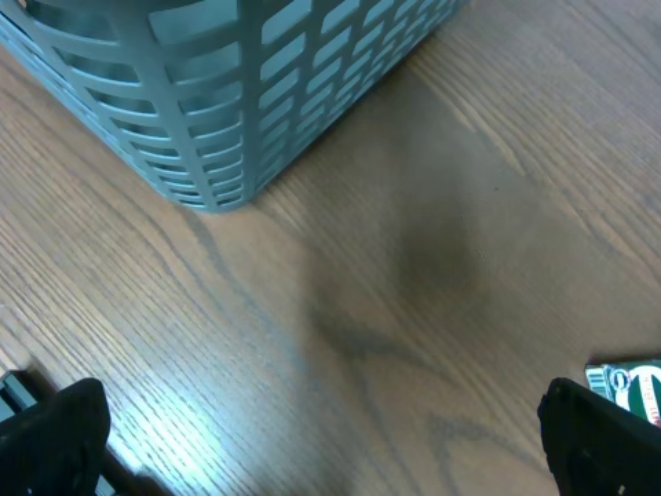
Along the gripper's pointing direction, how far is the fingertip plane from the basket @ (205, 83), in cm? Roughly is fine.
10
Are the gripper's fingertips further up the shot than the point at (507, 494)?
yes
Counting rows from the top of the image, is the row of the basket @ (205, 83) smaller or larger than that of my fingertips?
smaller
